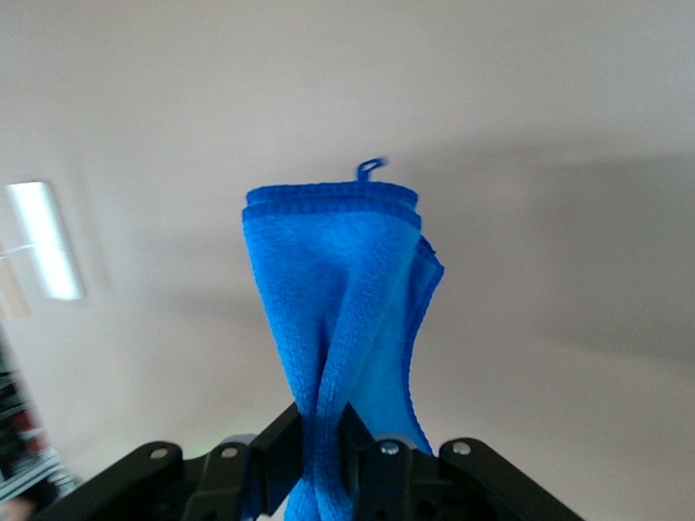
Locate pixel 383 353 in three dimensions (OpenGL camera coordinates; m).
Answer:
(0.013, -0.035, -0.160)

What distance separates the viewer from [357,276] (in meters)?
0.15

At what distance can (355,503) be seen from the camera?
3.47 inches

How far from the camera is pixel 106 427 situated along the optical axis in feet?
3.08

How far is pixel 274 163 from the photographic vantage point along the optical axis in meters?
0.46

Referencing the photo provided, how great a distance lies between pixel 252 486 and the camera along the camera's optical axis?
0.09 meters

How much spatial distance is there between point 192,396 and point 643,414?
62.3cm

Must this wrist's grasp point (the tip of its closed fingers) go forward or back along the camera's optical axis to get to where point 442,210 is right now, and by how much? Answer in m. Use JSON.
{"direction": "forward", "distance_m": 0.230}

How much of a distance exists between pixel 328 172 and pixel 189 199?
0.22m

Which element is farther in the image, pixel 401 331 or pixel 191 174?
pixel 191 174

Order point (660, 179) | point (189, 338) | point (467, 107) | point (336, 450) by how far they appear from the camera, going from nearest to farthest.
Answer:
point (336, 450) < point (660, 179) < point (467, 107) < point (189, 338)

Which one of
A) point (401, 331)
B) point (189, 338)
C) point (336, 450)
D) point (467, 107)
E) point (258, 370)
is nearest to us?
point (336, 450)

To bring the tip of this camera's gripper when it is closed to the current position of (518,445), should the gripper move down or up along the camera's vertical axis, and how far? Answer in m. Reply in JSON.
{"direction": "down", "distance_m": 0.127}

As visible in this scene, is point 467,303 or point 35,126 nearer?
point 467,303

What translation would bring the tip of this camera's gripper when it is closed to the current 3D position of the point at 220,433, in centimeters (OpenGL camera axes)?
(-19.8, -21.8, -51.4)

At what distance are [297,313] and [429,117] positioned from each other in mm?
283

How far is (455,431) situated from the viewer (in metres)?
0.46

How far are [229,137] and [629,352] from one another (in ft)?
1.48

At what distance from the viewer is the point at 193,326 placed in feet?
2.08

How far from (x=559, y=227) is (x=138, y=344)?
0.70 m

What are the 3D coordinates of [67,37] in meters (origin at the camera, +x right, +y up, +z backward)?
(-0.395, 0.315, -0.583)

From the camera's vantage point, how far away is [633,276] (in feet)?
1.07

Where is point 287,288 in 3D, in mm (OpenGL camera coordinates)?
(-23, -9, -151)

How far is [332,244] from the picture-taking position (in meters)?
0.15

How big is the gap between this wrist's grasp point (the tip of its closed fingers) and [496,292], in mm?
271

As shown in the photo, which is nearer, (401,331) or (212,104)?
(401,331)

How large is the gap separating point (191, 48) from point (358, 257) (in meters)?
0.44
